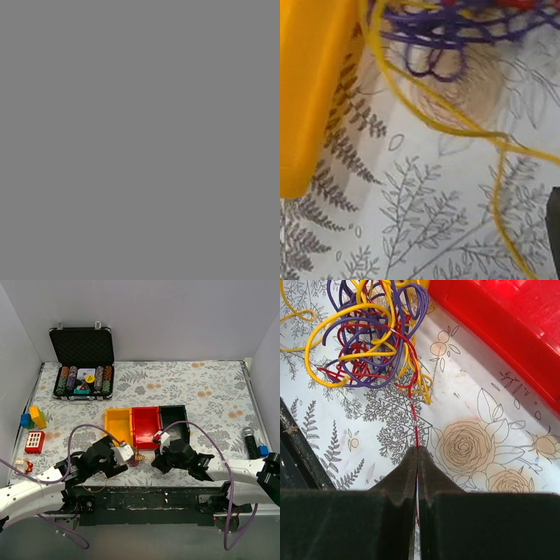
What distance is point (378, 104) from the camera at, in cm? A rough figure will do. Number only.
23
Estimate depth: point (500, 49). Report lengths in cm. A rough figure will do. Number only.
21
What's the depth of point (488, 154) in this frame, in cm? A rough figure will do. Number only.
22
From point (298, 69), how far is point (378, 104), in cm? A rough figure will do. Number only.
4
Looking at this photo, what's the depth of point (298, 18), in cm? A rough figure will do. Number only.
20
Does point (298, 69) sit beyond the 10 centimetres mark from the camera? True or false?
True
